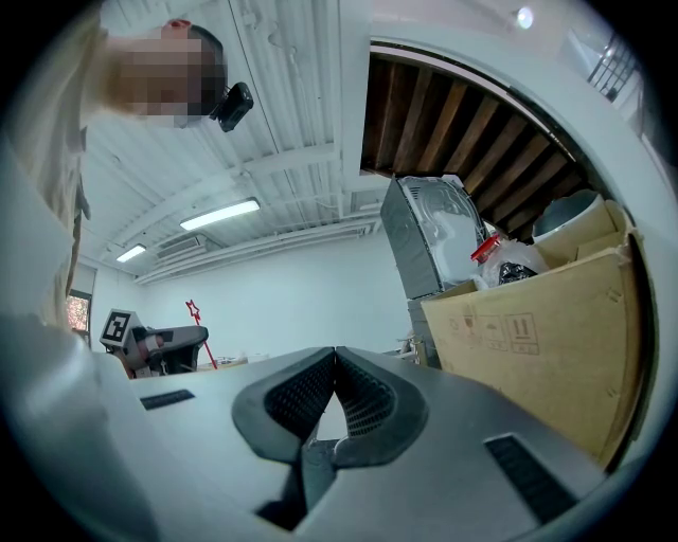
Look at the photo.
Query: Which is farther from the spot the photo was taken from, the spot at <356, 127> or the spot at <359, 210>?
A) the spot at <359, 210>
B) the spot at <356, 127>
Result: A) the spot at <359, 210>
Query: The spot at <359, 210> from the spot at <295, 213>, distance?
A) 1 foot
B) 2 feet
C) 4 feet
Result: C) 4 feet
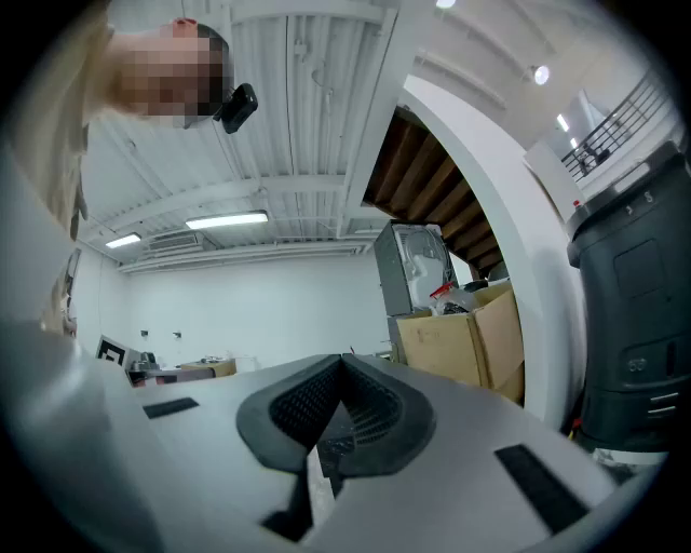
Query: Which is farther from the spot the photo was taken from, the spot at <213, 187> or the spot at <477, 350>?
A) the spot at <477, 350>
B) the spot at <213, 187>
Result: B) the spot at <213, 187>
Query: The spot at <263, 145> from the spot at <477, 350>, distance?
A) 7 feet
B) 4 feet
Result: A) 7 feet
